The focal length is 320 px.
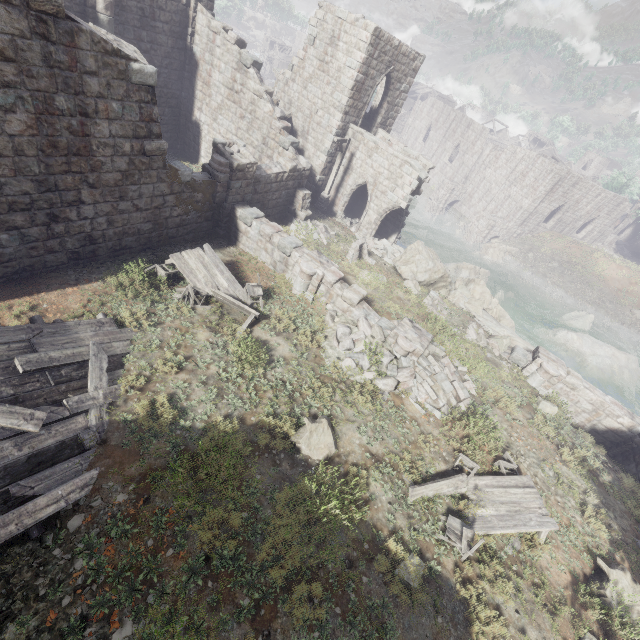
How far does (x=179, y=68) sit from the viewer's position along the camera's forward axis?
18.0 meters

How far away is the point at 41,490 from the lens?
18.6ft

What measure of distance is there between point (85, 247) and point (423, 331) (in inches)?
469

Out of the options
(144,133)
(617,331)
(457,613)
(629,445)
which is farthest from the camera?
(617,331)

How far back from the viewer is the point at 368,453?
8531 millimetres

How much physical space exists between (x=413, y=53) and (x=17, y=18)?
20496 millimetres

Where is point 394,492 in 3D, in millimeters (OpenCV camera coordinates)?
(1843, 4268, 7918)

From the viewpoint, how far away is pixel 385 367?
11.0 m

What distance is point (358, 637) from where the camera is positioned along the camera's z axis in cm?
566

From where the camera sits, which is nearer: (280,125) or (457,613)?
(457,613)

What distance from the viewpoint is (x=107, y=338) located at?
27.4ft

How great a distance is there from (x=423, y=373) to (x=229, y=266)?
28.2 feet

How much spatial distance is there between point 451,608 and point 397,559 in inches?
50.7

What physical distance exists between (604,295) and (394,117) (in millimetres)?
29011

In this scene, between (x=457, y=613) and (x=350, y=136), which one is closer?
(x=457, y=613)

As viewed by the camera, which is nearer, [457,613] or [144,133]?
[457,613]

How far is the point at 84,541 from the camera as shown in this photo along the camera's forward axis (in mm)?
5473

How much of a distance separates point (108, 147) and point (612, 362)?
3233 cm

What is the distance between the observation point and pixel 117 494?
617cm

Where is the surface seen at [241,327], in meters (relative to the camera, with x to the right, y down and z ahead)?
(-2.56, 0.24, 10.42)

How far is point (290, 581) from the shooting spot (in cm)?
600

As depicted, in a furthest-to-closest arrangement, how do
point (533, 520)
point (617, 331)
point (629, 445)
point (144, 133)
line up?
point (617, 331)
point (629, 445)
point (144, 133)
point (533, 520)

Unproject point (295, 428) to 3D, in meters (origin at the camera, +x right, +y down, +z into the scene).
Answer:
(-0.65, 2.87, 8.46)
